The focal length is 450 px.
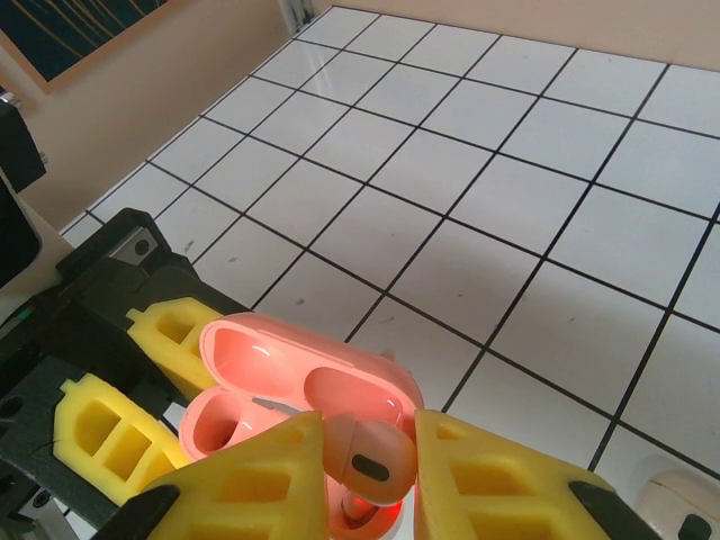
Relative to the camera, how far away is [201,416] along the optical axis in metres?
0.116

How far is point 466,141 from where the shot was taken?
485 mm

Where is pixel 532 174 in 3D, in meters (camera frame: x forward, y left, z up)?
(0.439, -0.172, 0.099)

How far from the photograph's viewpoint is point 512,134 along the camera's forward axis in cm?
47.6

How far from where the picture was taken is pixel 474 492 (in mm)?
71

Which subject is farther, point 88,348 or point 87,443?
point 88,348

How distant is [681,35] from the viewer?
46.0 cm

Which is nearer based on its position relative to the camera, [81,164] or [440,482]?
[440,482]

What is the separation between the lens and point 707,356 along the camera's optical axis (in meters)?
0.313

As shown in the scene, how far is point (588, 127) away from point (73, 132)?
62.9cm

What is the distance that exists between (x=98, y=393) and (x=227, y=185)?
1.463 ft

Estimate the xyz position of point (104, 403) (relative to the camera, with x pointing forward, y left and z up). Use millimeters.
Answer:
(116, 68, -34)

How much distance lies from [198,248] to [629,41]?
53.2cm

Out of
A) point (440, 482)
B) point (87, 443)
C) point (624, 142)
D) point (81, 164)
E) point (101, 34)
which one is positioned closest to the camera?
point (440, 482)

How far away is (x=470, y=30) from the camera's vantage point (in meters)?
0.602

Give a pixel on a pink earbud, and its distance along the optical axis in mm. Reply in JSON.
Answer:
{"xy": [371, 456], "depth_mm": 82}

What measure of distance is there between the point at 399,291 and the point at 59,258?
286 millimetres

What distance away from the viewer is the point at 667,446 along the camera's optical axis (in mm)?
288
